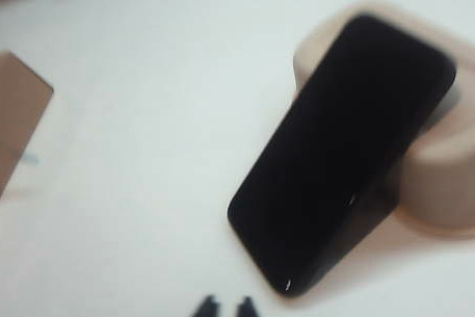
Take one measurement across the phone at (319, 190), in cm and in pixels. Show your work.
True size ≈ 16.3 cm
Edge pixels: (266, 276), (416, 38)
Size in the image = √((416 − 266)² + (276 − 38)²) = 281 px
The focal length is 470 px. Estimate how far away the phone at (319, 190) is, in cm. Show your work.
Depth = focal length × true size ÷ size in the image = 470 × 16.3 ÷ 281 = 27.3 cm
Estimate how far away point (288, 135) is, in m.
0.300
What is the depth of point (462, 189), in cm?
25.0
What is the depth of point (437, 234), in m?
0.270
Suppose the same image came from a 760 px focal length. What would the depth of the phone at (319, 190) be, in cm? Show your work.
Depth = focal length × true size ÷ size in the image = 760 × 16.3 ÷ 281 = 44.1 cm
